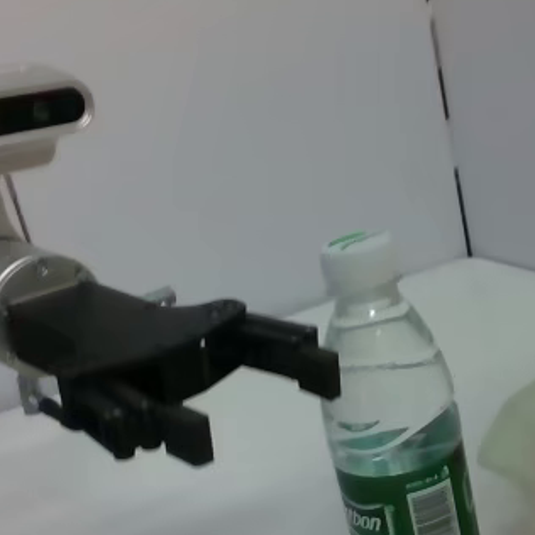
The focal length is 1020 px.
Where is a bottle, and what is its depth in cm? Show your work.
Position in the image: (400, 471)
Edges: (327, 443), (460, 415)
Size in pixels = sqrt((460 - 327)^2 + (443 - 415)^2) = 136 px
Real size: about 5.9 cm
Distance from the camera = focal length * real size / size in pixels = 1020 * 5.9 / 136 = 44.2 cm
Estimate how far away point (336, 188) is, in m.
0.95
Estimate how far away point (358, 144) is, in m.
0.95
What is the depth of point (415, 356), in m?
0.43
